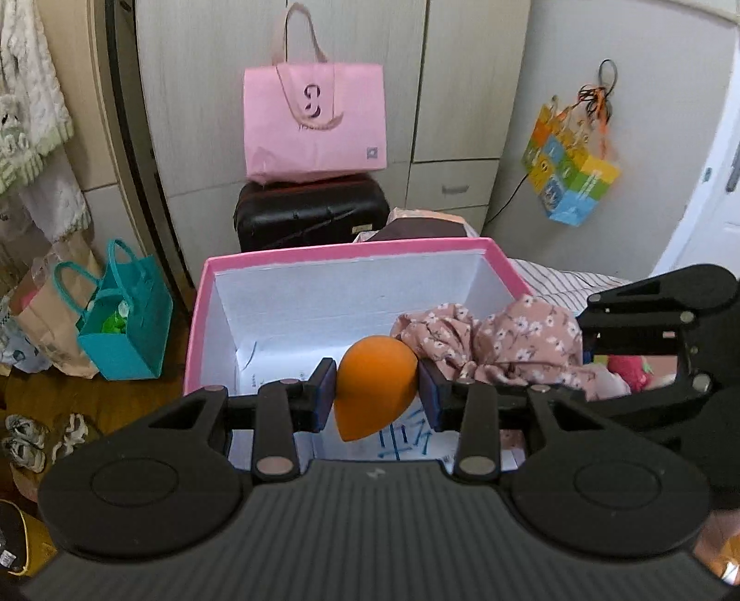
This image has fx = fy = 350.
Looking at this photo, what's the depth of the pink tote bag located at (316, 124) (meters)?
0.690 m
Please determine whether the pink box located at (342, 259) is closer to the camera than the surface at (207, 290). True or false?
false
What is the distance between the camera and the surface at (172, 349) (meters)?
0.939 m
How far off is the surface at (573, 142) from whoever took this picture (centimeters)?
65.0 cm
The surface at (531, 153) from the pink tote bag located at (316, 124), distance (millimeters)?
584 mm
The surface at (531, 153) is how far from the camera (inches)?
33.0 in
